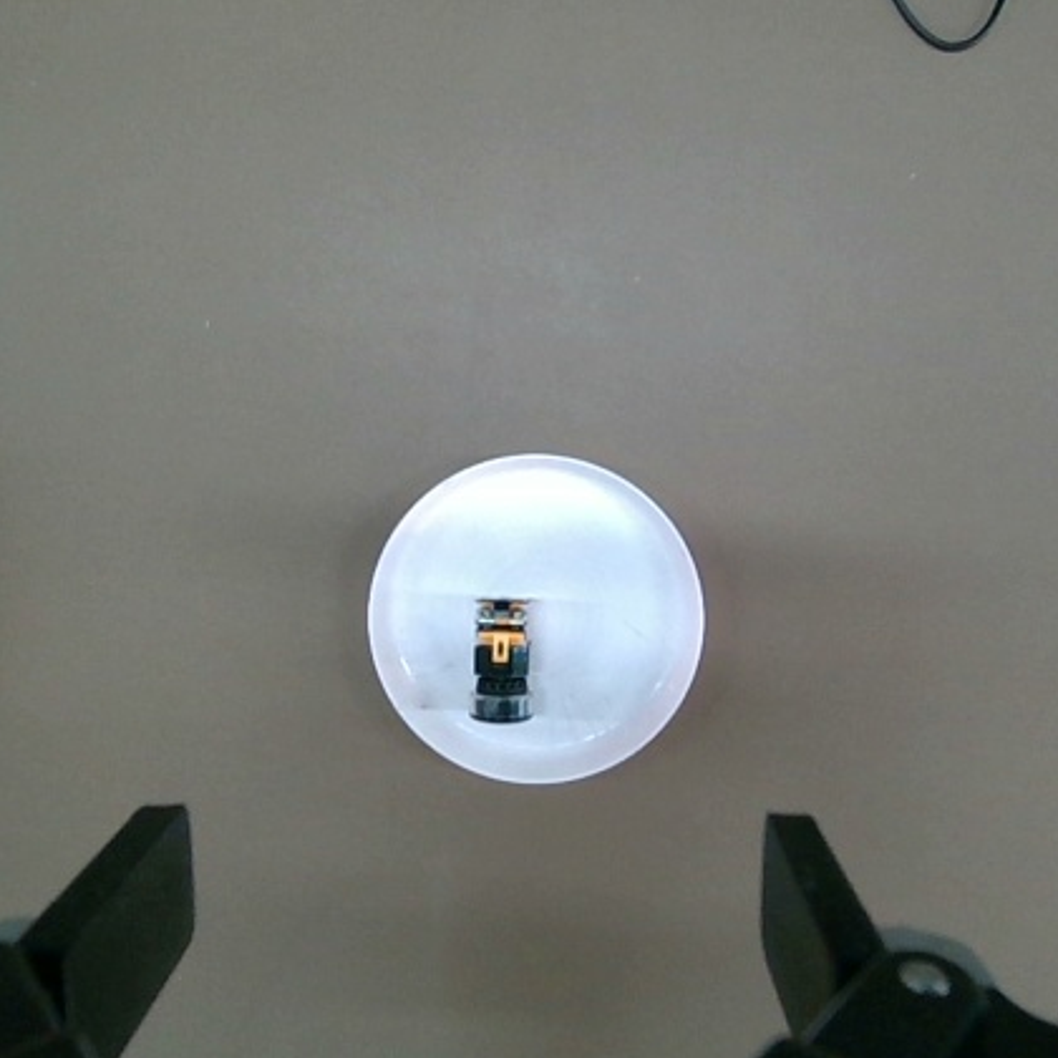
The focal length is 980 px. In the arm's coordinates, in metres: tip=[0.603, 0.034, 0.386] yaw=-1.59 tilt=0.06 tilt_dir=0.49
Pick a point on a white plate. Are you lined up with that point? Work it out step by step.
White plate: at (557, 535)
Spot straight below the gripper: (545, 546)
Error right in the picture ≈ 0.007 m
Error up in the picture ≈ 0.006 m
Picture right, in the arm's axes = (cos(yaw), sin(yaw)) = (cos(-1.59), sin(-1.59)) = (-0.019, -1.000)
Picture up, in the arm's axes = (-sin(yaw), cos(yaw)) = (1.000, -0.019)
Move = error right × picture right + error up × picture up = 0.007 × (-0.019, -1.000) + 0.006 × (1.000, -0.019) = (0.006, -0.007) m
New position = tip + move = (0.603, 0.034) + (0.006, -0.007) = (0.609, 0.027) m
Length of the move = √(0.006² + (-0.007)²) = 0.009 m
Lined up (within 0.02 m)? 0.009 < 0.02, so yes
